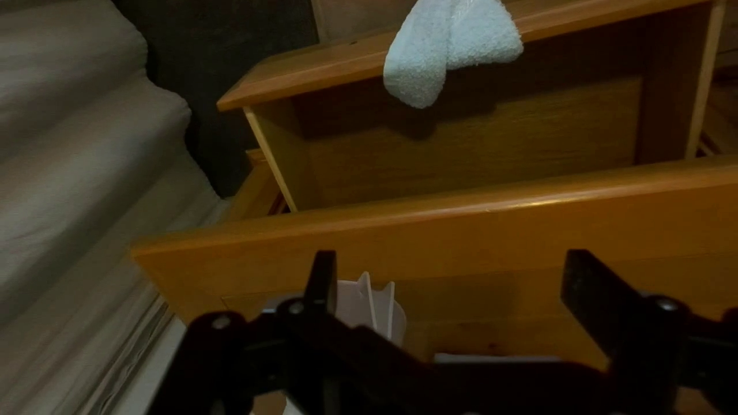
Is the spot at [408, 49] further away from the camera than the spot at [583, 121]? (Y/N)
N.
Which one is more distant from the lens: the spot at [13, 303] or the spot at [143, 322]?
spot at [143, 322]
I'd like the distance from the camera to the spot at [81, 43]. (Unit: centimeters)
94.5
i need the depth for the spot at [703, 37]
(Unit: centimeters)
39.4
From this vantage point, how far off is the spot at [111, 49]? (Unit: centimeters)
102.6
